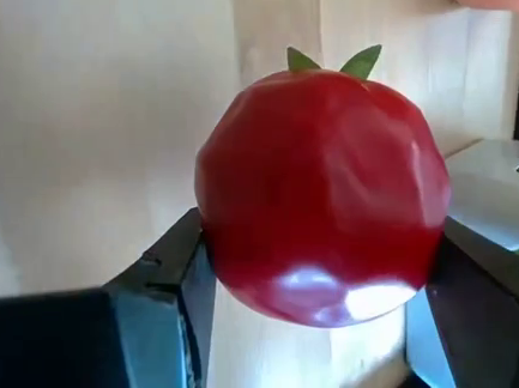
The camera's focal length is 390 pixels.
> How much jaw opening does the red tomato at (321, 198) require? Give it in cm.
It measures about 5.7 cm.
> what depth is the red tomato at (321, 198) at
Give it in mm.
The depth is 74 mm.
